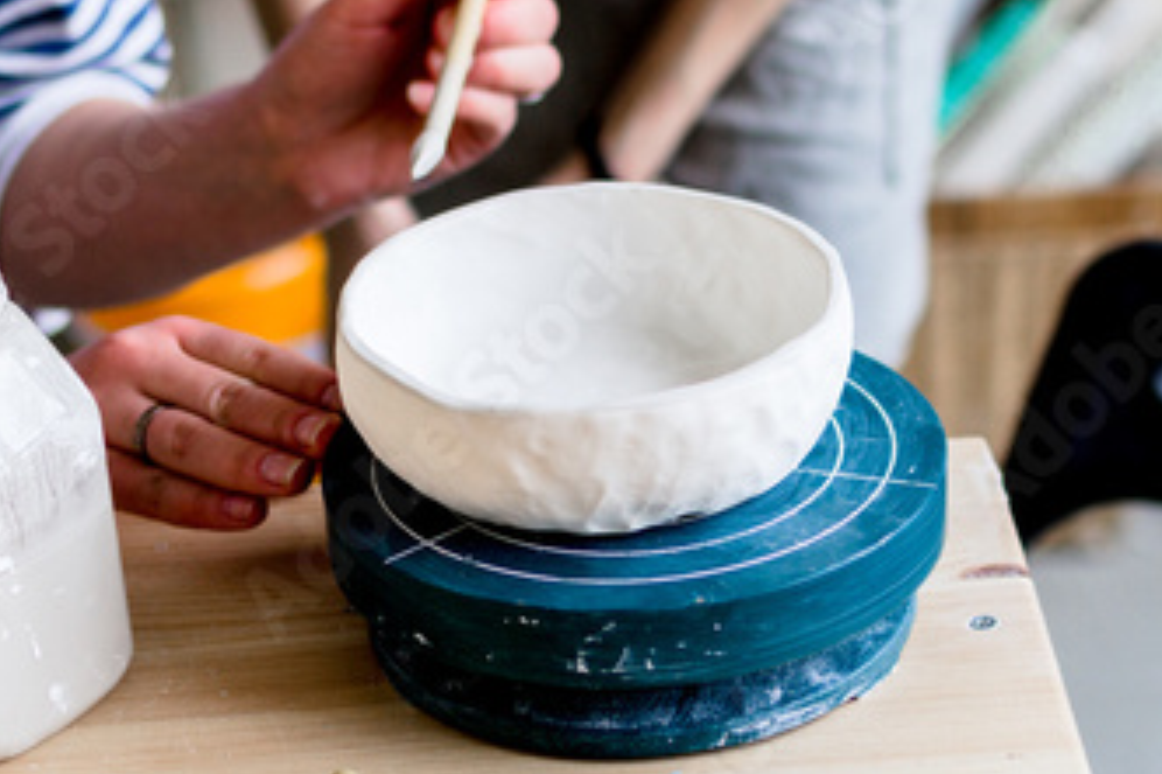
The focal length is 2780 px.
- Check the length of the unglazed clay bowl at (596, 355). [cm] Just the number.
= 17.8
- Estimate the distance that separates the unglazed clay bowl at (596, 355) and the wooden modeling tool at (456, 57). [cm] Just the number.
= 13.4
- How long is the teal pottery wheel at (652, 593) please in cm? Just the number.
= 18.3
